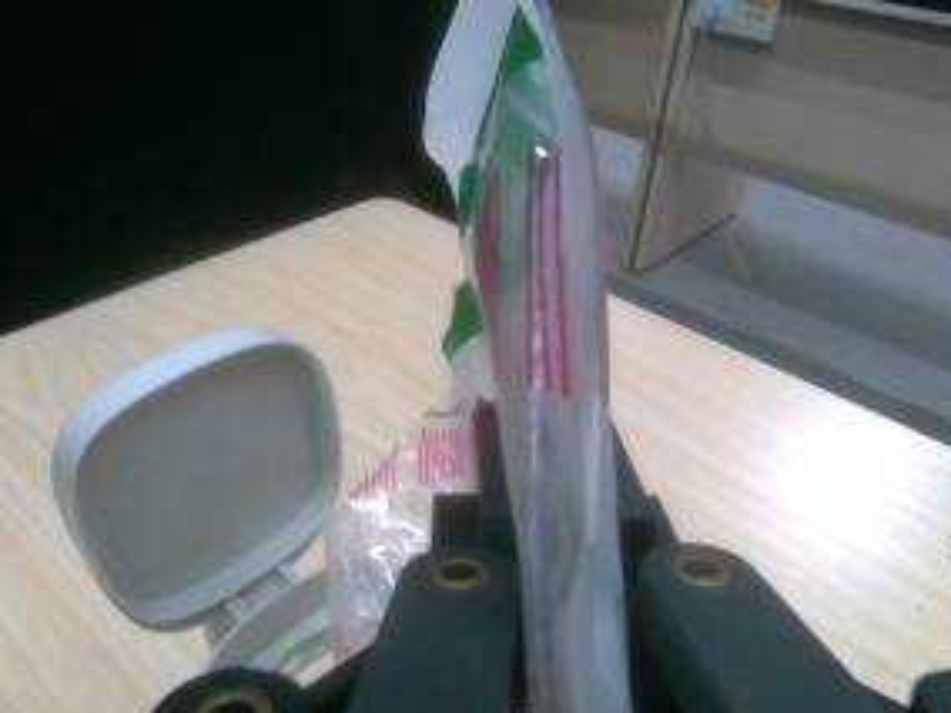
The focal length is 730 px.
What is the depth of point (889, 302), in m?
1.85
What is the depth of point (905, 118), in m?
1.37
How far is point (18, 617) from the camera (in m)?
0.32
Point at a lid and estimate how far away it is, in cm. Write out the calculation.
Location: (199, 443)
Opposite edges: (78, 548), (328, 392)
Span in the image = √((328 − 78)² + (548 − 392)²) = 295 px
Actual span ≈ 7.4 cm
Distance = focal length × actual span ÷ span in the image = 730 × 7.4 ÷ 295 = 18.3 cm
